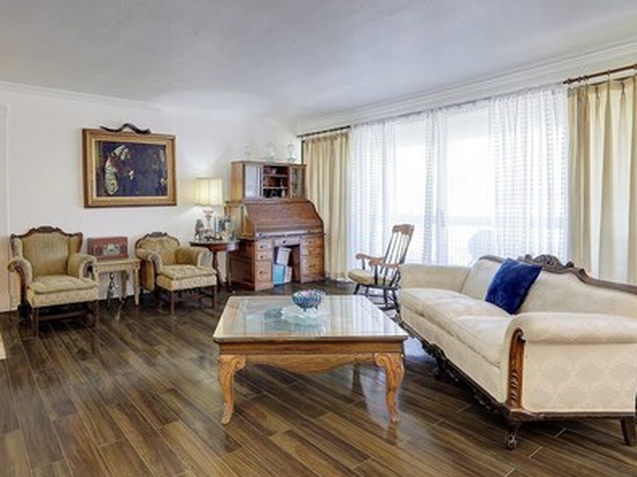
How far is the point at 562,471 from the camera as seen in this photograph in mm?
2076

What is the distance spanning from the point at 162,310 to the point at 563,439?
12.5 ft

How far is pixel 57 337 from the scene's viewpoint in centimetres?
359

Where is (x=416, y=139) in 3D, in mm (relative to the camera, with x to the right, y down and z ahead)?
(1257, -1339, 5566)

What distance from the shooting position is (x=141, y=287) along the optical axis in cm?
513

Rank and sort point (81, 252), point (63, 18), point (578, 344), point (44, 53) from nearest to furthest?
point (578, 344)
point (63, 18)
point (44, 53)
point (81, 252)

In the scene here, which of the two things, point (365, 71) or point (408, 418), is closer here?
point (408, 418)

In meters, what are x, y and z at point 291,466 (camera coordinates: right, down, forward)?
(-0.15, 1.05, 1.96)

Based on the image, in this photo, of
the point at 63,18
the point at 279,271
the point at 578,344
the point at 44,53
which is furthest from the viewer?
the point at 279,271

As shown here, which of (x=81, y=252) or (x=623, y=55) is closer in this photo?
(x=623, y=55)

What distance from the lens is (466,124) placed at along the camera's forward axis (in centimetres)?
506

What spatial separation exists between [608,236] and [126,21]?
450 centimetres

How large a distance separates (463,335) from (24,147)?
16.0ft

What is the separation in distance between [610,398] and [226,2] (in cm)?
324

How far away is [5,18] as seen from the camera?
8.78 feet

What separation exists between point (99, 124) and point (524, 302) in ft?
16.3

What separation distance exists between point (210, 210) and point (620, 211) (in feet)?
15.4

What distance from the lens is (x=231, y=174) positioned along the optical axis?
20.2 ft

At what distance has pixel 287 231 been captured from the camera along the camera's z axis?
6.10m

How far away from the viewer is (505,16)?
3222 mm

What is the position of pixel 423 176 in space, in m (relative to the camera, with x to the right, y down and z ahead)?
(1.32, -0.83, 5.51)

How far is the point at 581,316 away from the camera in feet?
7.31
